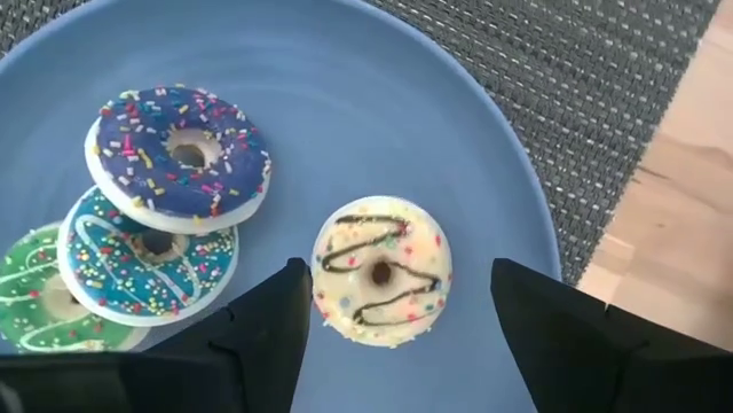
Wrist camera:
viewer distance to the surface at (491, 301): 13.2 cm
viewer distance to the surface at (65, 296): 11.8 cm
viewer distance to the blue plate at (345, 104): 12.9 cm
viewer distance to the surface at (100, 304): 10.5 cm
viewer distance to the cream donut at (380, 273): 11.3 cm
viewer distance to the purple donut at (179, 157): 11.9 cm
